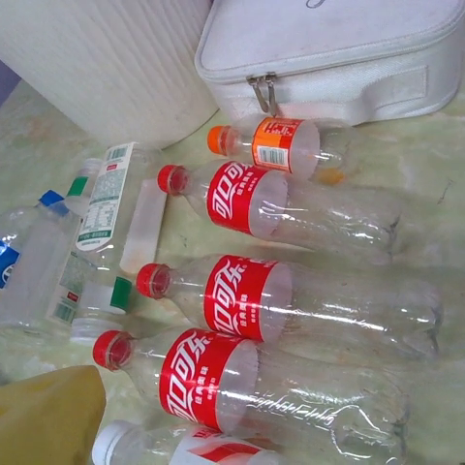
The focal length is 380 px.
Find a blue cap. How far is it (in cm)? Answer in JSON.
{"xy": [49, 198], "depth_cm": 42.2}
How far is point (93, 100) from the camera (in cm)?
39.0
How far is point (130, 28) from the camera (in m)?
0.347
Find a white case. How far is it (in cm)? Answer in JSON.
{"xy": [355, 62], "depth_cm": 32.0}
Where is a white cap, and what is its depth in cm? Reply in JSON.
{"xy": [113, 431], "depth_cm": 26.1}
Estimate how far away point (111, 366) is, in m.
0.297
